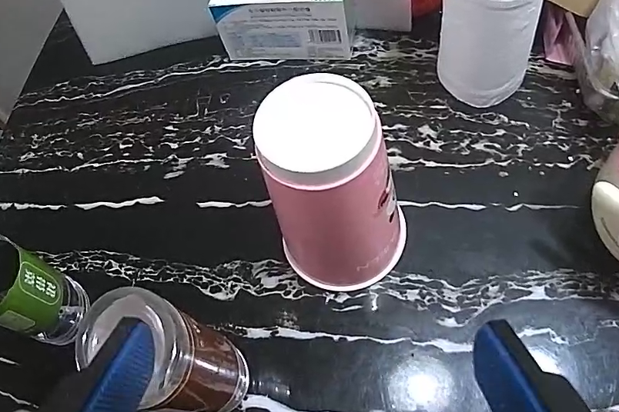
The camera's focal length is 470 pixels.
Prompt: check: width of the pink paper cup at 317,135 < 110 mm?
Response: Yes

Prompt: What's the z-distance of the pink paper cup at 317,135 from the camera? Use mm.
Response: Around 219 mm

